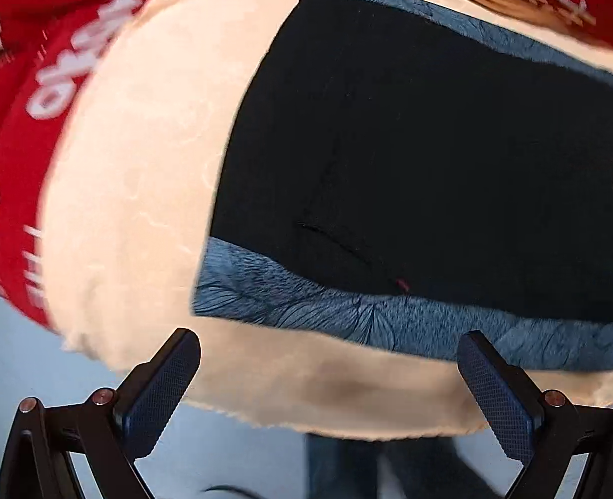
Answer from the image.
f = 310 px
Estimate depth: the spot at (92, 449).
0.051 m
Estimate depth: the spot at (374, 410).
0.222 m
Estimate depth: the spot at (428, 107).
0.220 m
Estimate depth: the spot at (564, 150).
0.208 m
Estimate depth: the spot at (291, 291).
0.194 m
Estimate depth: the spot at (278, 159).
0.213 m
